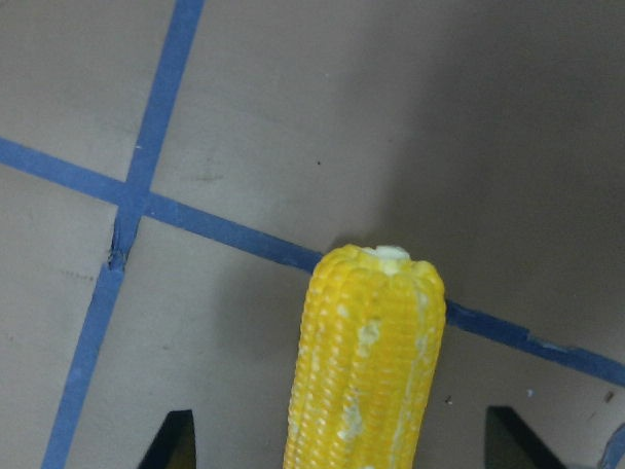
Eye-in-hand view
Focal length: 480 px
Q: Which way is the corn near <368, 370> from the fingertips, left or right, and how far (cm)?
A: Right by 1.1 cm.
